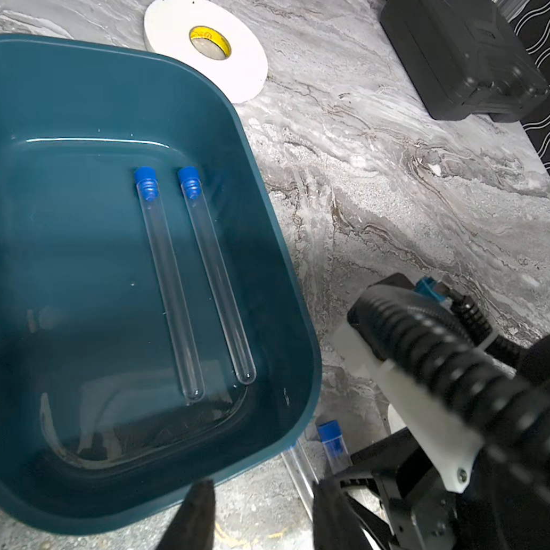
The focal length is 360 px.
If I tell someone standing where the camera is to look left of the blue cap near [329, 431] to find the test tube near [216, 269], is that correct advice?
yes
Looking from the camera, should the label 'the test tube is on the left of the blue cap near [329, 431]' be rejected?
no
